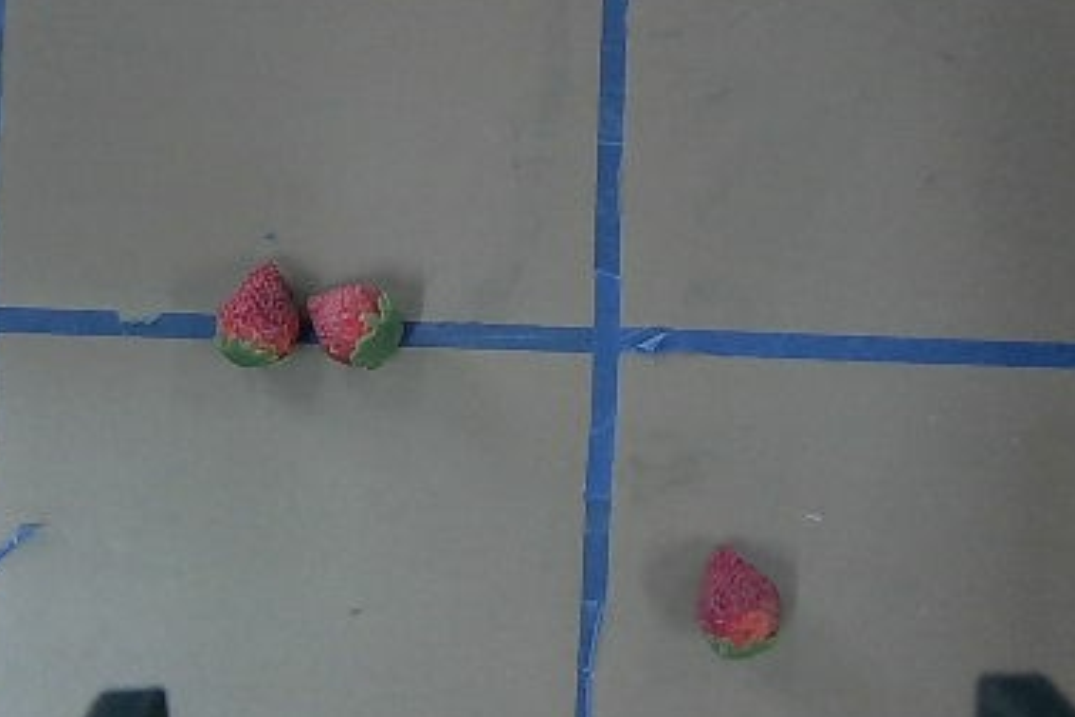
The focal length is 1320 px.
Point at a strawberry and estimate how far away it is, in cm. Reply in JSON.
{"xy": [254, 325], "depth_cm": 48.3}
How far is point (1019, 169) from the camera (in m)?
0.509
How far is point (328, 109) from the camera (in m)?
0.511
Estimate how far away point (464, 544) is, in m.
0.512
